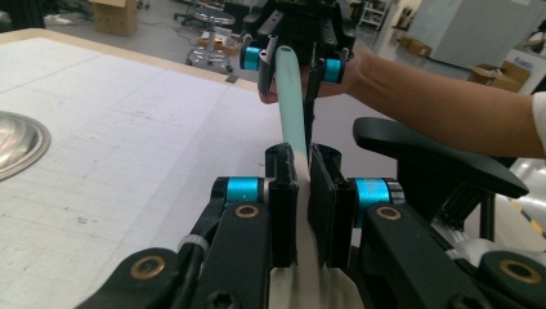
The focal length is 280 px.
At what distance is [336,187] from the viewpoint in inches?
2.75

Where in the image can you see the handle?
(291, 97)

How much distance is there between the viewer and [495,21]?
12.129 feet

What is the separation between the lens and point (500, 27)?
370.4 cm

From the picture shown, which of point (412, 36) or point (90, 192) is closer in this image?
point (90, 192)

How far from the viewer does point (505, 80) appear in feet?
11.30

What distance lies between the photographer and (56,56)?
0.48 meters

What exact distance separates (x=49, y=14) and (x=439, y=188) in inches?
134.79

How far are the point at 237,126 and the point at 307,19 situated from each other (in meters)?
0.23

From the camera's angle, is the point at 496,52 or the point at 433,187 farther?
the point at 496,52

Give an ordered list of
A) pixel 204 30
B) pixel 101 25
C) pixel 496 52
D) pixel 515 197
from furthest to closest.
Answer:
pixel 496 52, pixel 204 30, pixel 101 25, pixel 515 197

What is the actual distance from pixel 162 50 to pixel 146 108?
7.758 feet

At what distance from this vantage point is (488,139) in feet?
1.14

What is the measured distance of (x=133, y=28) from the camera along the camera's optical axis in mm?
2659

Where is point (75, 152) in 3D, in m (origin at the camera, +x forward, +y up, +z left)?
(0.297, 0.001, 0.211)

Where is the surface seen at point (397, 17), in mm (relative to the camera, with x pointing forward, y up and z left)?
(4280, 2103, -1940)

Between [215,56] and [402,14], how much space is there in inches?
130.86

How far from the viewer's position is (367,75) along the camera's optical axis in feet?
1.12
